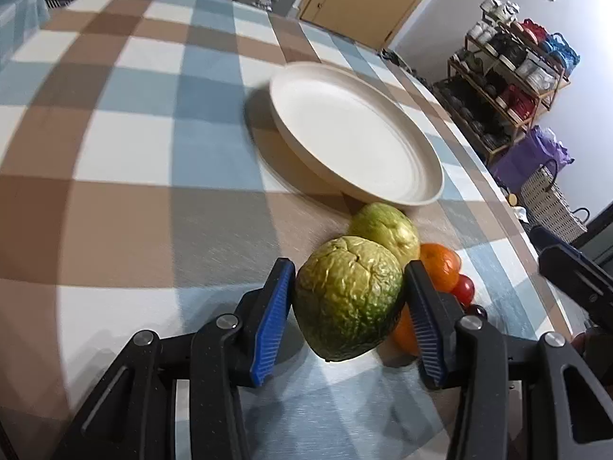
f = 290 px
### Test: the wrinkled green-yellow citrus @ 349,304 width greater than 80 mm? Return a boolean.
false

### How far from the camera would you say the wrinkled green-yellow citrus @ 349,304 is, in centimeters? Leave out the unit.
9.8

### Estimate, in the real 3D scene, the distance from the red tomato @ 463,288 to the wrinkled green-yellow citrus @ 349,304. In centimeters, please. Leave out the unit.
11.0

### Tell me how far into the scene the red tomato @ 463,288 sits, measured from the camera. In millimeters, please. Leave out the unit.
175

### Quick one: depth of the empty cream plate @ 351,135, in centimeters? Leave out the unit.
28.8

